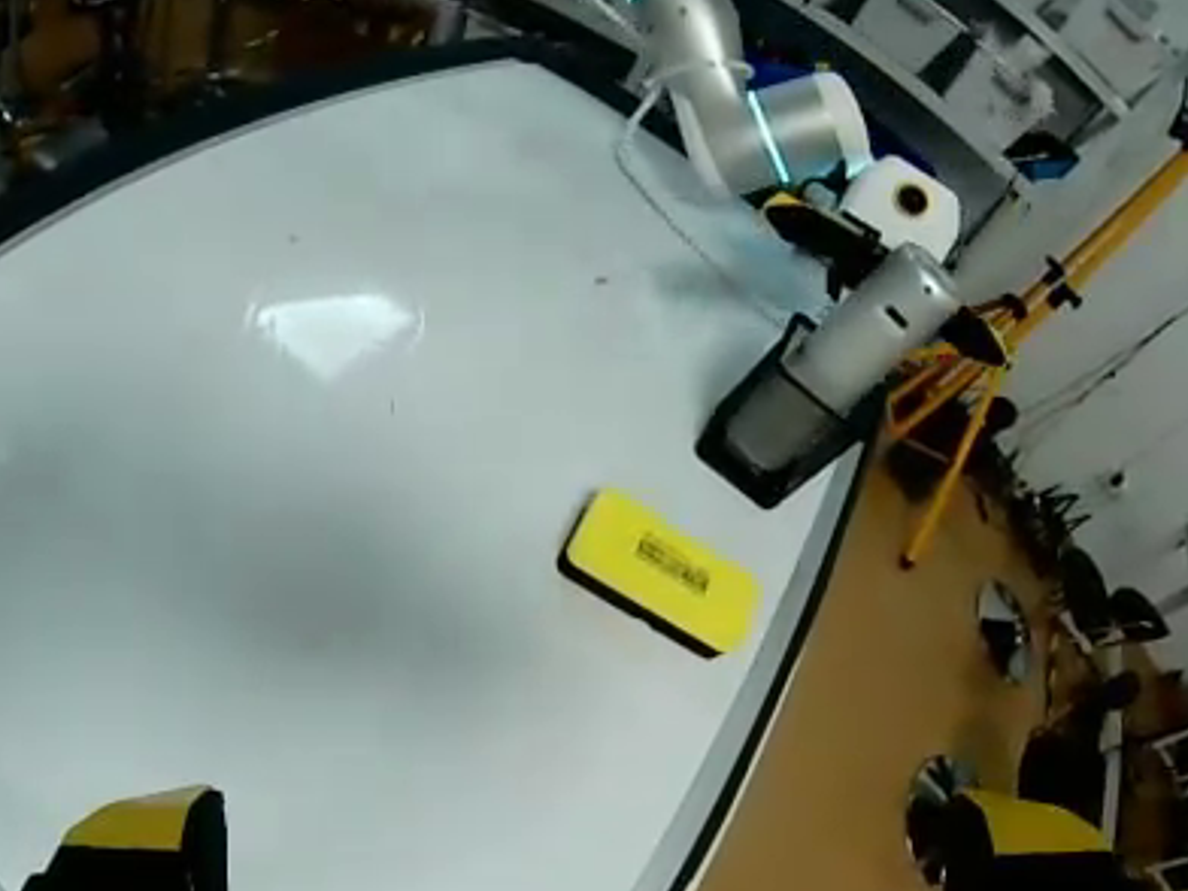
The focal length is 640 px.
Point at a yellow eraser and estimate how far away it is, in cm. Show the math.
Location: (625, 556)
Edge pixels: (579, 525), (748, 626)
Span in the image = √((748 − 579)² + (626 − 525)²) = 197 px
True span ≈ 11.0 cm
Depth = focal length × true span / span in the image = 640 × 11.0 / 197 = 35.7 cm
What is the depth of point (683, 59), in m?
0.470
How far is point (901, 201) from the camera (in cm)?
35.5
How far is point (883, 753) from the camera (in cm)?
138.8
